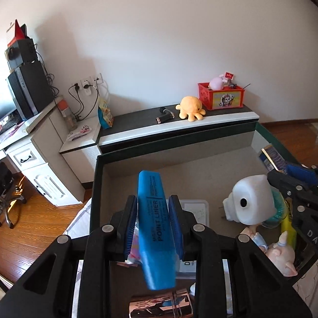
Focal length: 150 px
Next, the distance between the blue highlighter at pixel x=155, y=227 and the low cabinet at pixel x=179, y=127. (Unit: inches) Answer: Close to 33.5 inches.
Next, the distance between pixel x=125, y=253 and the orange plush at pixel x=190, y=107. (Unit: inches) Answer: Close to 38.0 inches.
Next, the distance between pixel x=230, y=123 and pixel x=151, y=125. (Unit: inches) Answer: Close to 21.2 inches.
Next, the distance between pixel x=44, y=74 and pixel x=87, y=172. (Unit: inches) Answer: Close to 33.4 inches.
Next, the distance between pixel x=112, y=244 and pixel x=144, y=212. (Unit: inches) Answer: Close to 1.5 inches.
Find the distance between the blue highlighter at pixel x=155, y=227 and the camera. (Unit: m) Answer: I'd estimate 0.095 metres.
